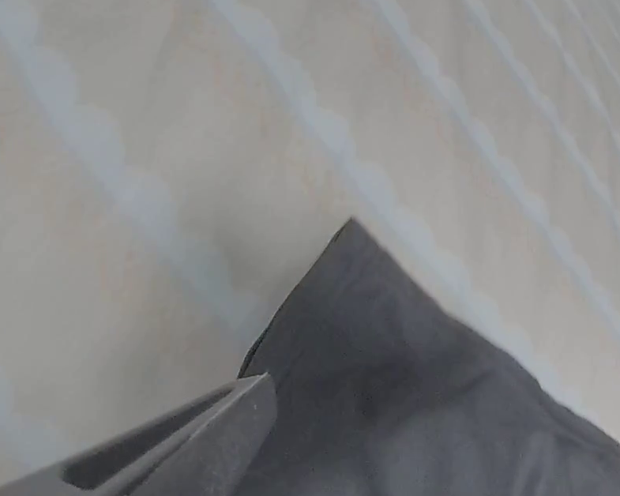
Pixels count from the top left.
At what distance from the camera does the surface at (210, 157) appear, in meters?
Roughly 0.156 meters.
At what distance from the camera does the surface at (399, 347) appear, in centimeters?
Roughly 16.0 centimeters.
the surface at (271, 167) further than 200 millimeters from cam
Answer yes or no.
No.
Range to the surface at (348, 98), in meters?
Roughly 0.182 meters.
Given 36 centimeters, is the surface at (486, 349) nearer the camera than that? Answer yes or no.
Yes.
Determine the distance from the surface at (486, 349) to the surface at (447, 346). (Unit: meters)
Roughly 0.019 meters.
